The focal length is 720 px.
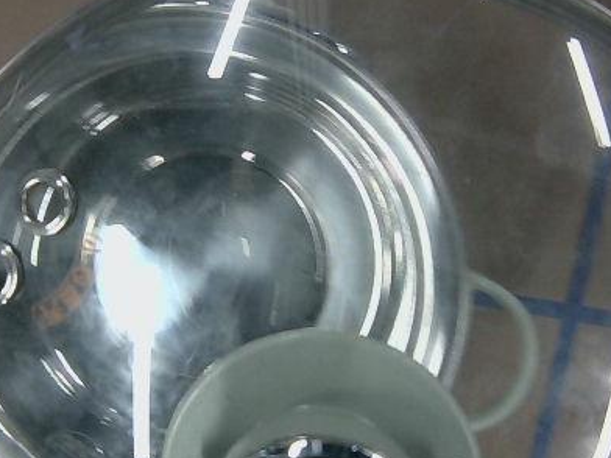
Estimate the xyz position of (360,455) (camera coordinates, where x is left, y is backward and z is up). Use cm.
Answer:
(-1.0, -13.4, -4.2)

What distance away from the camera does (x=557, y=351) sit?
459 mm

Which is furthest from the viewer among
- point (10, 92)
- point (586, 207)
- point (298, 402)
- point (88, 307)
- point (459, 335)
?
point (586, 207)

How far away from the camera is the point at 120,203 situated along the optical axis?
222mm

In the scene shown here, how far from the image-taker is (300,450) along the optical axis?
13.4 centimetres

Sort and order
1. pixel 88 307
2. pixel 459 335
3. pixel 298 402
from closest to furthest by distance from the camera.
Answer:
1. pixel 298 402
2. pixel 88 307
3. pixel 459 335

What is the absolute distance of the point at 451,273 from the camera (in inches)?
10.66

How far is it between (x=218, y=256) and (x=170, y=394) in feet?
0.156

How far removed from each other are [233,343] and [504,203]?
0.223m

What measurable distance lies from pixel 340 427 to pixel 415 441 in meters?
0.022

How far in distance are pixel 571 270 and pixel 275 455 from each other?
340mm

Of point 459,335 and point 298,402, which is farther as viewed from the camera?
point 459,335

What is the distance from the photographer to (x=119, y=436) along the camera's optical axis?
0.723 ft

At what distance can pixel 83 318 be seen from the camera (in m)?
0.219

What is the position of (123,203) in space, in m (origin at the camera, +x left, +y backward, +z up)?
(0.057, -0.222, 0.008)

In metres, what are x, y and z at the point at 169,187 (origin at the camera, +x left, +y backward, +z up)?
(0.044, -0.229, 0.013)

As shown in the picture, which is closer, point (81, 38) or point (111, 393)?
point (81, 38)

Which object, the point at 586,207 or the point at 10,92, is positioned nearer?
the point at 10,92

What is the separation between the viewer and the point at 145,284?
0.226 metres

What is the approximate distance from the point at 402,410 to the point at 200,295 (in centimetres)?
9.6

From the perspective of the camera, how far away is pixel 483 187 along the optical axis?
1.272ft

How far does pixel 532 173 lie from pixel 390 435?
26.1 centimetres

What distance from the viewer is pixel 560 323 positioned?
17.79 inches
